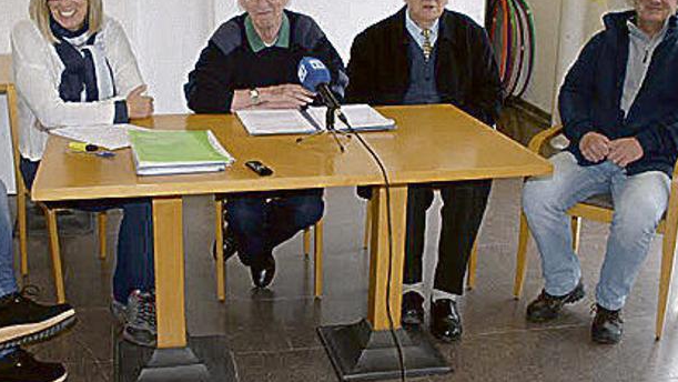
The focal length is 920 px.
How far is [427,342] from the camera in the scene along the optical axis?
301cm

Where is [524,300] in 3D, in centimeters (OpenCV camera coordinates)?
(68, 40, 346)

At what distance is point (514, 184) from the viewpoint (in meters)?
4.84

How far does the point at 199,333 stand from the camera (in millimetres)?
3111

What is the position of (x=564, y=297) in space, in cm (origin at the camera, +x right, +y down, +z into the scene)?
(79, 37, 330)

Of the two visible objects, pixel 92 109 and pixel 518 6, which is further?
pixel 518 6

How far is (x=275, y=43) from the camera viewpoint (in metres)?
3.25

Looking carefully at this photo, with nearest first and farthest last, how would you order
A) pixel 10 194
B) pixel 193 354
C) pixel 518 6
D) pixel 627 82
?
pixel 193 354, pixel 627 82, pixel 10 194, pixel 518 6

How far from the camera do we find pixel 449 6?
499cm

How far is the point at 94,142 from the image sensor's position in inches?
101

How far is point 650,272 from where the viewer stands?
371 centimetres

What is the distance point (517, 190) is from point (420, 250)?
1681mm

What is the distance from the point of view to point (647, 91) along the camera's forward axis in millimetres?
3231

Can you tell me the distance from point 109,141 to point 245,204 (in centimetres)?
80

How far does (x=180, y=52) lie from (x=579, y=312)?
2.41 m

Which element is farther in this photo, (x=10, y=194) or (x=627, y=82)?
(x=10, y=194)

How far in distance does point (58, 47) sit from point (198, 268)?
1.08m

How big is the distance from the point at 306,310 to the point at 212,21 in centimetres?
196

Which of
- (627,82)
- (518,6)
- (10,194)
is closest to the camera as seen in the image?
(627,82)

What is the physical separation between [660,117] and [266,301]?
4.99ft

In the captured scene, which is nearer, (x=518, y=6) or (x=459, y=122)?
(x=459, y=122)

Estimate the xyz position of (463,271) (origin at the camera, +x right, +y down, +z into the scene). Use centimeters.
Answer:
(42, 27, 320)

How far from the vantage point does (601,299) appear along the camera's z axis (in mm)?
3181
